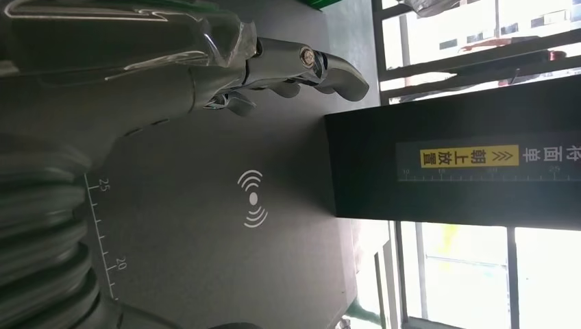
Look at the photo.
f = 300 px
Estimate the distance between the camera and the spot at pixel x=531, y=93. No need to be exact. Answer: 278 mm
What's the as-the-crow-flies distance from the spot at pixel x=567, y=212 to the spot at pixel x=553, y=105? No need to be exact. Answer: 103 mm
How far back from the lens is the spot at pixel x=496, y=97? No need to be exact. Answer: 294 mm
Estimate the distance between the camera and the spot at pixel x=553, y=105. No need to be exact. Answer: 271 mm
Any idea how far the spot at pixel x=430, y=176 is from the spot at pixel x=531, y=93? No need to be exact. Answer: 124 mm
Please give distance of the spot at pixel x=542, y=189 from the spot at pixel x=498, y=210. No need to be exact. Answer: 43 mm
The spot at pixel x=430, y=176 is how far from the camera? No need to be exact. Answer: 344 mm
